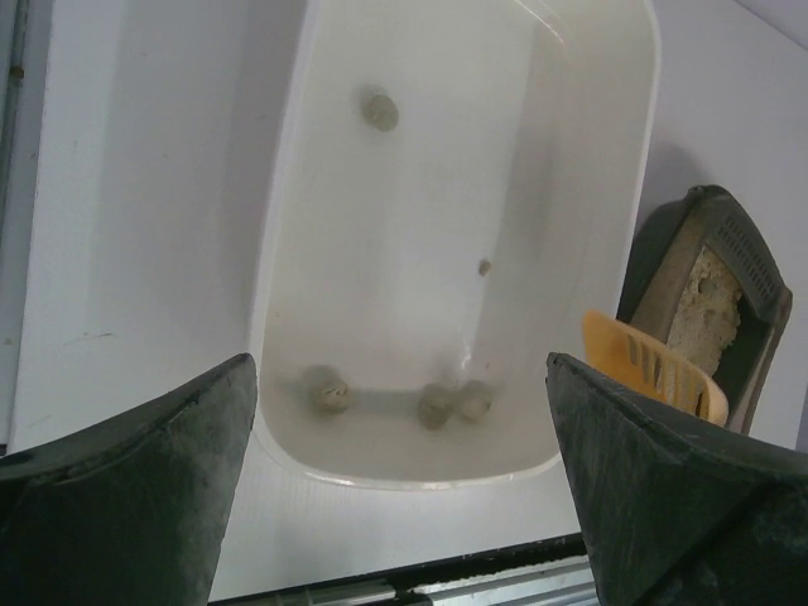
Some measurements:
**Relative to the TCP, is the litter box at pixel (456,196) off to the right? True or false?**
true

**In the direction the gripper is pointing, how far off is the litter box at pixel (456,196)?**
about 0.296 meters

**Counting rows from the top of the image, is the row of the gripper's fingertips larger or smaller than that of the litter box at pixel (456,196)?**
larger

